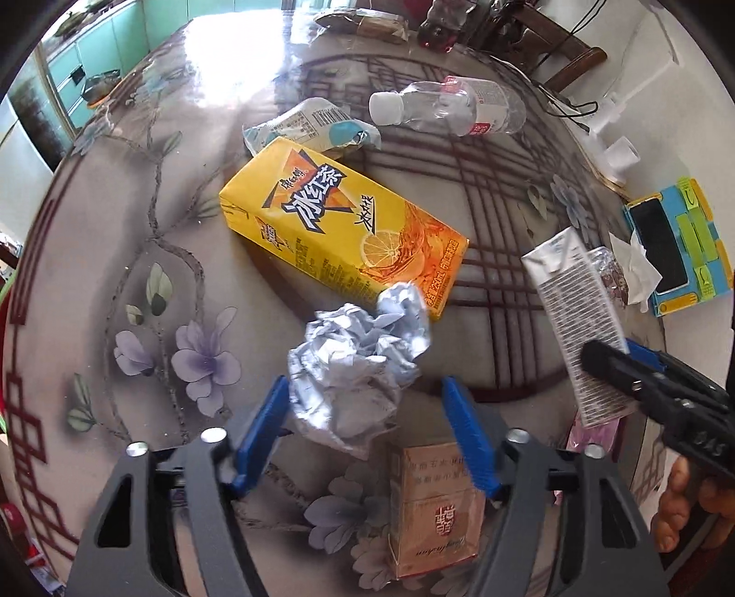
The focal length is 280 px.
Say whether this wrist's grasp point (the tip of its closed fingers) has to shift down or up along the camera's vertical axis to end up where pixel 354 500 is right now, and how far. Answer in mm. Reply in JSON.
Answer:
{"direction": "down", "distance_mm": 75}

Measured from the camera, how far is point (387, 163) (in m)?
0.202

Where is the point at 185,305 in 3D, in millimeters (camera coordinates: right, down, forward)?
(-107, -2, 141)

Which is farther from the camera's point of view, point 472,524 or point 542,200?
point 542,200

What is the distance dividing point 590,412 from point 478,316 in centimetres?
10.2

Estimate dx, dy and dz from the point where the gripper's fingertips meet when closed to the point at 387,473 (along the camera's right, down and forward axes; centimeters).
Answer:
(1.1, 6.0, 1.4)

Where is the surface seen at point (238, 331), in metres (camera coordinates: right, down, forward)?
(-0.072, 0.012, 0.145)

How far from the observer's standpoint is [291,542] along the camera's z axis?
0.390 ft

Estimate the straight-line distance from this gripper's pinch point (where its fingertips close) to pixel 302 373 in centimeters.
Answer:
3.6

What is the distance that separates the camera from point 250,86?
198 mm

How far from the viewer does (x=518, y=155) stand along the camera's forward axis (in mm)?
260

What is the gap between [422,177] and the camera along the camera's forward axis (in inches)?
8.13

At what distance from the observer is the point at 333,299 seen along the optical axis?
16.3 centimetres

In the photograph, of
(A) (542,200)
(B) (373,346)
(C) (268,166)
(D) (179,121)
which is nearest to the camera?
(B) (373,346)

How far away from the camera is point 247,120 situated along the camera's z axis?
0.185 metres

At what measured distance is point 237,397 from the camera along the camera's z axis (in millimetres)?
136

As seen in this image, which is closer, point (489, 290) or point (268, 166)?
point (268, 166)

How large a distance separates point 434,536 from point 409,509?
2.7 centimetres

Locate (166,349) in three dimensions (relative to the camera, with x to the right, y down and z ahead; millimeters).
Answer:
(-116, 23, 132)

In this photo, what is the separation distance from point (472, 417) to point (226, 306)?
0.447 feet

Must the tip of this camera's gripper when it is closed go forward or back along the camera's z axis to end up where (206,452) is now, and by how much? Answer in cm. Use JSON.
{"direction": "back", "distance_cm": 6.8}

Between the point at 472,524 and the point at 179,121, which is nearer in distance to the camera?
the point at 472,524

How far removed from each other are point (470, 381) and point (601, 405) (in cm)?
8.9

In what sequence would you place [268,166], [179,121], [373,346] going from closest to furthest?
[373,346] < [268,166] < [179,121]

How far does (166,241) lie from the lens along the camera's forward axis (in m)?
0.146

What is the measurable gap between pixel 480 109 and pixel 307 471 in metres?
0.311

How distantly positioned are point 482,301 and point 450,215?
7.0 cm
